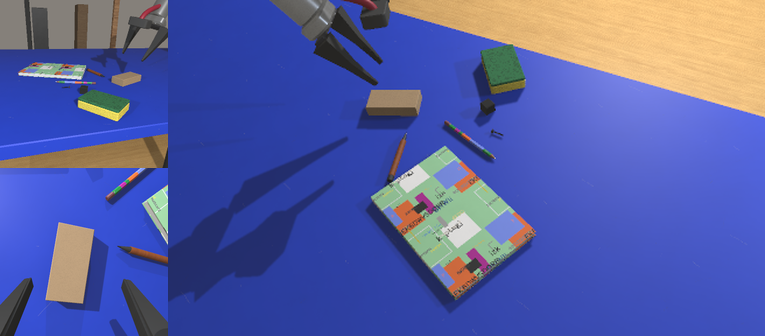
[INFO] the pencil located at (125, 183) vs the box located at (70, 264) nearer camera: box
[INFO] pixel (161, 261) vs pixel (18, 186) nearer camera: pixel (18, 186)
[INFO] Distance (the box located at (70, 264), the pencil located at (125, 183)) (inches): 6
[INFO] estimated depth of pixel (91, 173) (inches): 8
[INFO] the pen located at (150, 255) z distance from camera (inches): 8
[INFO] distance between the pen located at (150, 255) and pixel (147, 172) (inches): 6
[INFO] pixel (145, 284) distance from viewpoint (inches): 8
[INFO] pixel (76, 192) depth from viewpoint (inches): 7
